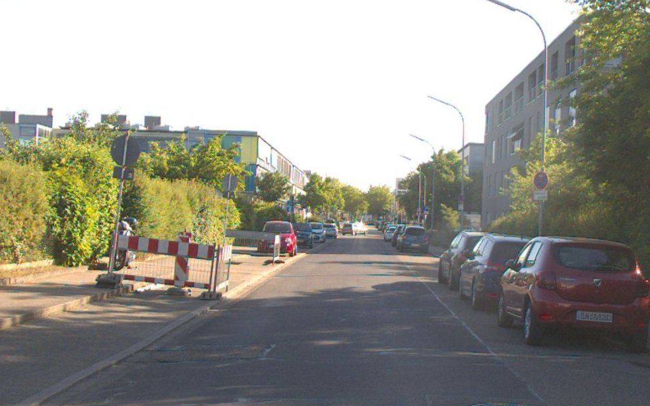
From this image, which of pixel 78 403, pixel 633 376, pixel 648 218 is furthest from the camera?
pixel 648 218

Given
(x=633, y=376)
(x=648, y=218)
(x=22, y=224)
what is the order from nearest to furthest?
(x=633, y=376)
(x=22, y=224)
(x=648, y=218)

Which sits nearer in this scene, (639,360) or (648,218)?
(639,360)

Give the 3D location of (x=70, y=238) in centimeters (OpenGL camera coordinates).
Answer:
(-591, -78, -2488)

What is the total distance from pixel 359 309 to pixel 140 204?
14.3 metres

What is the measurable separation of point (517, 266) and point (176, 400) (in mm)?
8743

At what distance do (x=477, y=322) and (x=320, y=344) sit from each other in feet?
15.6

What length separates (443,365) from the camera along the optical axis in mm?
12087

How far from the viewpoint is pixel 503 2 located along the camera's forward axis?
3634cm

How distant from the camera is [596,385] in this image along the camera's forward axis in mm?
11176

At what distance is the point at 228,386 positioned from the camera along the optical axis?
1038 cm

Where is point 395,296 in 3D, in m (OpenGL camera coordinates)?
(1.56, -1.97, -23.51)

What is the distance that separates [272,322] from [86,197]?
31.3 feet

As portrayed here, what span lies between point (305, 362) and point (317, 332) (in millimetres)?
3444

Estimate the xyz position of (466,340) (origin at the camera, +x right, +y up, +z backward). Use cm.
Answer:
(202, -187, -1517)

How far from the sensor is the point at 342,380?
420 inches

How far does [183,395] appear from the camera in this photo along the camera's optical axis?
9.88 metres

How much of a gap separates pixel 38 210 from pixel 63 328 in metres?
7.94

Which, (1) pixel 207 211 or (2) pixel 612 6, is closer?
(2) pixel 612 6

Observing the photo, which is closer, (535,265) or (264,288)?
(535,265)

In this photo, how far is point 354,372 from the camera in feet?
37.0

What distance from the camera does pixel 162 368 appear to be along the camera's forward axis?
1211cm

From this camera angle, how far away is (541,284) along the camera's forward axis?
1483 centimetres
